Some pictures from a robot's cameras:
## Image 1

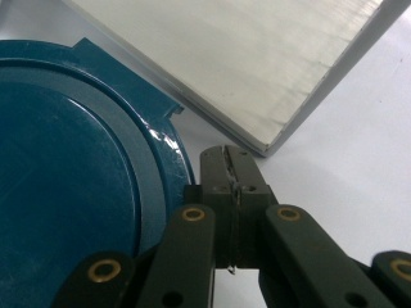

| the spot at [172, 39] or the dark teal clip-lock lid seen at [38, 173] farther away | spot at [172, 39] |
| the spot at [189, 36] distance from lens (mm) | 179 |
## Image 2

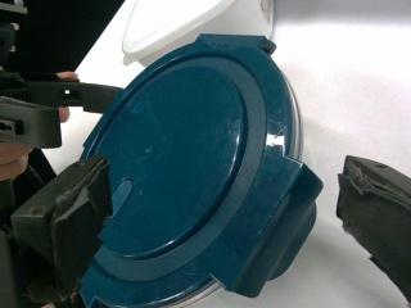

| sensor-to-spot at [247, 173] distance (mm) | 106 |
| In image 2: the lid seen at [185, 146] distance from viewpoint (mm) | 131 |
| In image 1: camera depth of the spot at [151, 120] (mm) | 89 |
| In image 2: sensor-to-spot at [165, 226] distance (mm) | 117 |
